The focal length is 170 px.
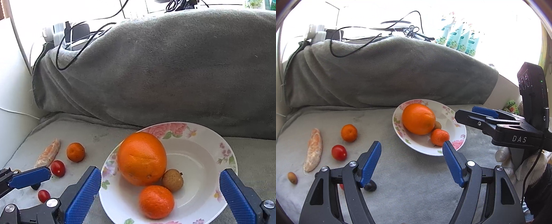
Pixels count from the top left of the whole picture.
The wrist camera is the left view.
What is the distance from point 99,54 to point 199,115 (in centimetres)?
18.5

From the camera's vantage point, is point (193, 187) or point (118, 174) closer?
point (193, 187)

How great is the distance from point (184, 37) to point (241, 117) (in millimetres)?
145

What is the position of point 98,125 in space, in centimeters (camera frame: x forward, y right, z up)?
(37.9, -9.4, -3.0)

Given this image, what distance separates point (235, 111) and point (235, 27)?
0.402 feet

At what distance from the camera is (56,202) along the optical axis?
2.76 inches

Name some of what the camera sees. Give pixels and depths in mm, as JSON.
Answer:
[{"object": "small mandarin", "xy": [157, 202], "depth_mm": 152}, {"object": "flowered white plate", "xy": [201, 159], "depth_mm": 209}, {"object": "brown longan", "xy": [172, 180], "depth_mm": 179}]

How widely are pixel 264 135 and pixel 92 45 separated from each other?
30.8 centimetres

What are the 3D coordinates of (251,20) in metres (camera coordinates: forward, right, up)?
(0.133, 0.123, 0.109)

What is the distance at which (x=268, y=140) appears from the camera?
20.0cm

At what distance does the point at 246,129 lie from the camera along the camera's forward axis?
220 mm

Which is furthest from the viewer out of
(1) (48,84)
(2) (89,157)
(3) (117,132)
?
(1) (48,84)

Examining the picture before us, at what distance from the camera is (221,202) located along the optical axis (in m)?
0.134

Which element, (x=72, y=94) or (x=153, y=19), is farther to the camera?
(x=72, y=94)

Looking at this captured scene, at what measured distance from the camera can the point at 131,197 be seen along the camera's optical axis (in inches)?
7.62

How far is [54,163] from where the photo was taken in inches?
10.79

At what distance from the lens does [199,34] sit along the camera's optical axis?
0.565ft

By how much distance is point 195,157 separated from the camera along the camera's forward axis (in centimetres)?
21.7
